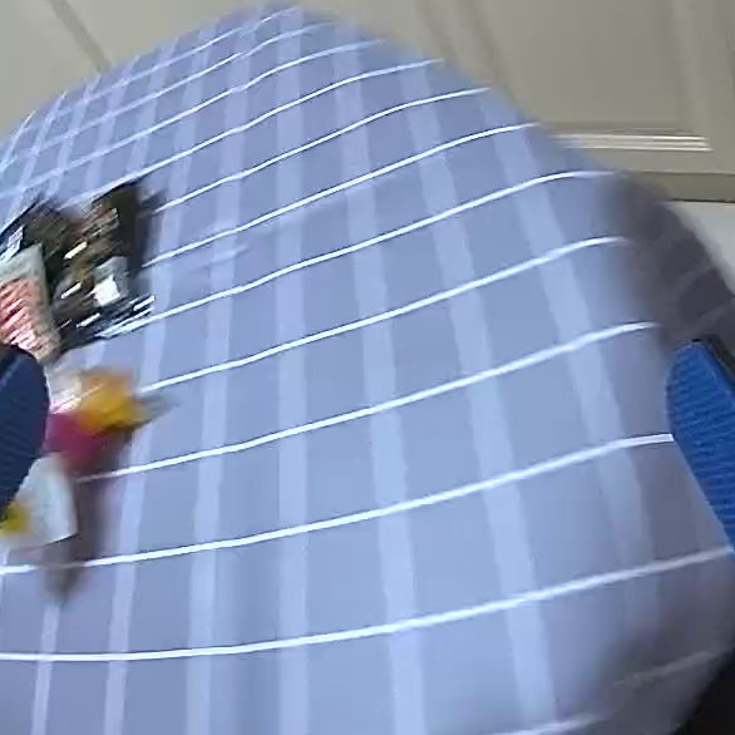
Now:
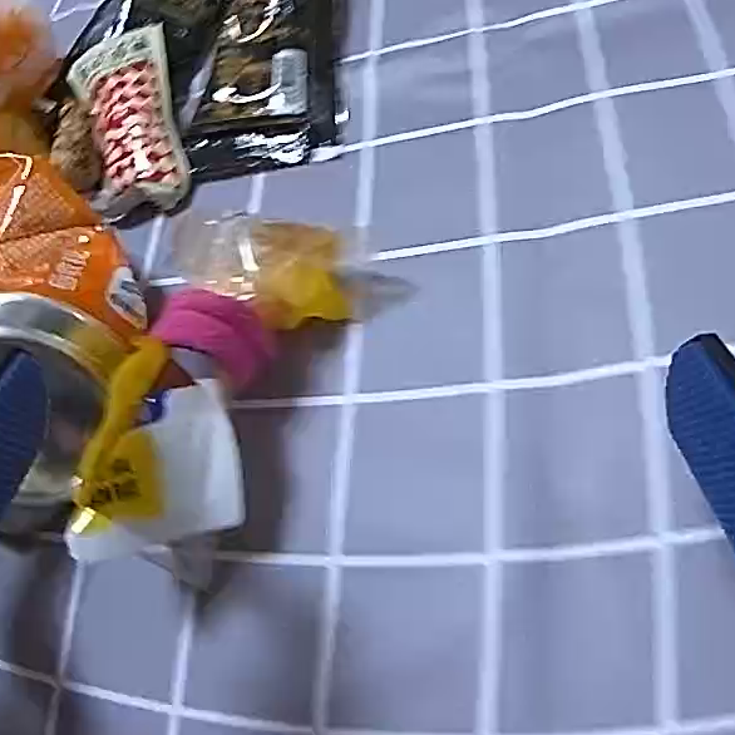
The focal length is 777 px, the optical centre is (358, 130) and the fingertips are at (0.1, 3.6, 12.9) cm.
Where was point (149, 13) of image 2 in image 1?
[34, 236]
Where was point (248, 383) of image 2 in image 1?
[87, 467]
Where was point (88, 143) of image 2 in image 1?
out of view
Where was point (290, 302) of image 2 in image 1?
[99, 415]
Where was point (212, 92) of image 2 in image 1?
[69, 289]
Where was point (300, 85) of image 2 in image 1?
[122, 280]
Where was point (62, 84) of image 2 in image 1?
out of view
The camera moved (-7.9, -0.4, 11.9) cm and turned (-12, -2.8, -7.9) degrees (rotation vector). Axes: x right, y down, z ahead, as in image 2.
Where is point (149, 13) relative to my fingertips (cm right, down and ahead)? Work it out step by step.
Match in image 1: (34, 236)
Lens distortion: too large to triangulate
Depth: about 28.0 cm
Right of the camera: about -7.8 cm
Down from the camera: about -4.4 cm
From the fingertips = (right, down, depth) - fingertips = (-7.8, -4.4, 28.0) - (0.1, 3.6, 12.9) = (-7.9, -8.0, 15.1) cm
Would closing now pinch that exact spot? no
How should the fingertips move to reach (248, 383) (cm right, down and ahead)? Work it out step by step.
Match in image 1: (87, 467)
Lens distortion: too large to triangulate
Depth: about 18.1 cm
Right of the camera: about -2.7 cm
Down from the camera: about 6.2 cm
From the fingertips = (right, down, depth) - fingertips = (-2.7, 6.2, 18.1) - (0.1, 3.6, 12.9) = (-2.8, 2.6, 5.2) cm
Would closing now pinch that exact spot? no
